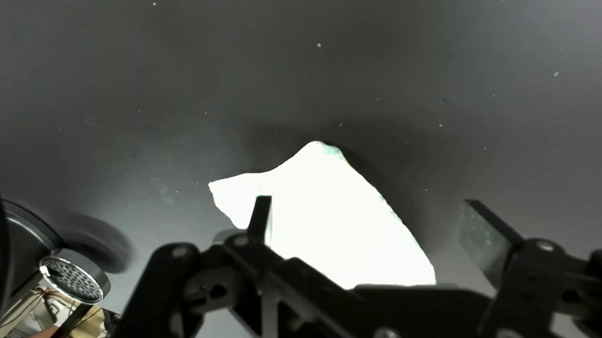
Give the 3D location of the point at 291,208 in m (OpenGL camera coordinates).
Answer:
(-0.010, -0.032, -0.293)

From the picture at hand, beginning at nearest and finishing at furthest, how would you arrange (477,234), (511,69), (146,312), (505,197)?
(146,312) < (477,234) < (511,69) < (505,197)

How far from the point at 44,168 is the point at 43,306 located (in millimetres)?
2668

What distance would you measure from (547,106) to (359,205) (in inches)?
5.64

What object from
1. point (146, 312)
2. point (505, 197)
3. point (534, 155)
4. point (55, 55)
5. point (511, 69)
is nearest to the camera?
point (146, 312)

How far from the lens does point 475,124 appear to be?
23.6 centimetres

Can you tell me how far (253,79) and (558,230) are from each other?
0.857ft

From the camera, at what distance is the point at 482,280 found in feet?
1.033

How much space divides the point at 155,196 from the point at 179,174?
50mm

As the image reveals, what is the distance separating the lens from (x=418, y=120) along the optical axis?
24.4cm

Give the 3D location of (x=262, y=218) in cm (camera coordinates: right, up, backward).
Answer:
(-1.6, -1.9, -13.4)

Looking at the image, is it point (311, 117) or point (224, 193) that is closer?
point (311, 117)

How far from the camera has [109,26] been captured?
0.263 m

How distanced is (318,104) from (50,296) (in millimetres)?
2898

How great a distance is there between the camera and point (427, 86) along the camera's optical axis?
22.9 centimetres

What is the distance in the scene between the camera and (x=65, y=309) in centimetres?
242.2

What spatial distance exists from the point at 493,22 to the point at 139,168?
31.9 centimetres

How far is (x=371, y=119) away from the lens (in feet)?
0.829

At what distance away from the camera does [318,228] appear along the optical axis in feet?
0.957

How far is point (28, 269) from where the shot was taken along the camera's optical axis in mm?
437

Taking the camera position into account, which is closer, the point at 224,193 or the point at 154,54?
the point at 154,54

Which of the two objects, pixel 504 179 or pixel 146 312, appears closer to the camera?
pixel 146 312

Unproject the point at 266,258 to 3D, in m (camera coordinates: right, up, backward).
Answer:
(-0.011, -0.027, -0.105)
